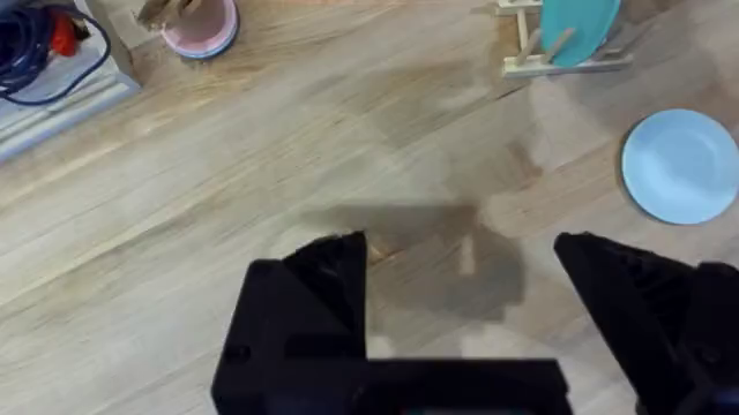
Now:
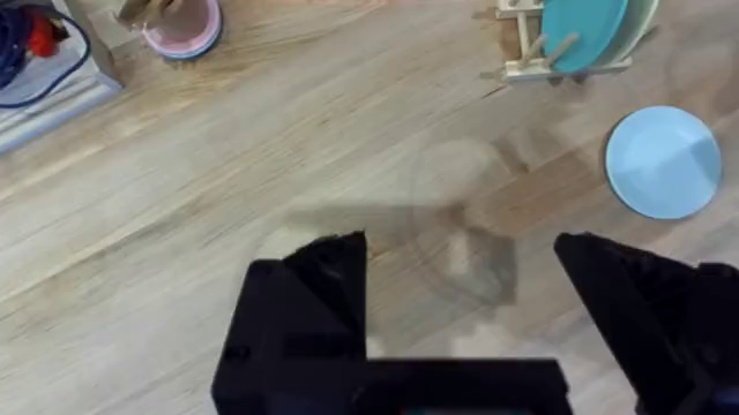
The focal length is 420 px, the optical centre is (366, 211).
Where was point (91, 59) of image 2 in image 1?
[111, 58]
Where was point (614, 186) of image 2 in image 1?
[630, 190]
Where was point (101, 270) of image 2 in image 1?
[118, 265]
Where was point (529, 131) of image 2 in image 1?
[544, 134]
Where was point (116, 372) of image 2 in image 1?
[132, 365]
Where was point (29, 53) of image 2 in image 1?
[51, 52]
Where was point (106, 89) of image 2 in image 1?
[125, 88]
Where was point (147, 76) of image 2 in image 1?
[165, 75]
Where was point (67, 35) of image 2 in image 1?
[88, 34]
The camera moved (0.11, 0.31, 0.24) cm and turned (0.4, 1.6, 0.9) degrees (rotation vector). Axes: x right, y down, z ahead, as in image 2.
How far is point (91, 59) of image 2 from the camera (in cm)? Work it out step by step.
Match in image 1: (111, 58)
Lens distortion: small
Corrected for the turn = (111, 58) rotated by (-0.4, -1.6, -0.9) degrees = (93, 63)
Shift in y = 63 - 59 = 4 px, too small to triangulate
Depth ~ 39.0 cm
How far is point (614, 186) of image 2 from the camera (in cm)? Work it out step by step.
Match in image 1: (630, 190)
Lens distortion: small
Corrected for the turn = (630, 190) rotated by (-0.4, -1.6, -0.9) degrees = (613, 189)
Shift in y = 189 - 186 = 3 px, too small to triangulate
Depth ~ 41.6 cm
